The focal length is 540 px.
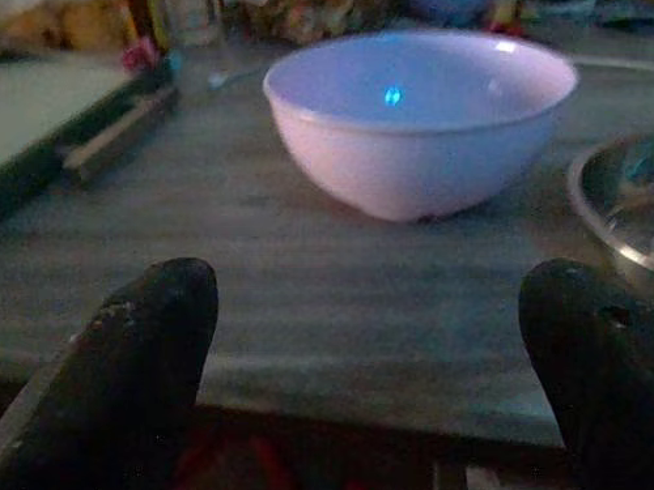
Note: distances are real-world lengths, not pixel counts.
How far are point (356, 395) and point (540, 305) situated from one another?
0.302 feet

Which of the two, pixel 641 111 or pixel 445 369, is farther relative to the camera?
pixel 641 111

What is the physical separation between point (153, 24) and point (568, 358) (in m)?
0.500

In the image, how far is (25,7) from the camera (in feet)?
1.501

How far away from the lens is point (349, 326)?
0.635 feet

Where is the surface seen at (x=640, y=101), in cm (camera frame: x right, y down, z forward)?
(20.8, -9.6, 34.7)

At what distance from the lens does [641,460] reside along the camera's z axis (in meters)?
0.062

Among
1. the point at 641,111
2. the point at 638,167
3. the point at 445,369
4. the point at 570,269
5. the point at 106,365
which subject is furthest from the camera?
the point at 641,111

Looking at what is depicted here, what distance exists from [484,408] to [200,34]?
20.02 inches

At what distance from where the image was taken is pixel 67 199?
28.8 cm

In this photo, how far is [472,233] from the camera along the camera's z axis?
23.4 cm

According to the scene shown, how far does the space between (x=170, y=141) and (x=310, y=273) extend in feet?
0.566

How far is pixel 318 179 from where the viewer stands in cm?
23.1

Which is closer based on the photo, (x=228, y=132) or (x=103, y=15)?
(x=228, y=132)

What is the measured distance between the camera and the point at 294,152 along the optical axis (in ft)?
0.745

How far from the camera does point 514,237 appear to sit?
22.8 cm

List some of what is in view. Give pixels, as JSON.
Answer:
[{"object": "lilac bowl", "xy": [417, 115]}]

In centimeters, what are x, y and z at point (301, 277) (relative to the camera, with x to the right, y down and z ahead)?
(-1.0, 1.4, 21.8)
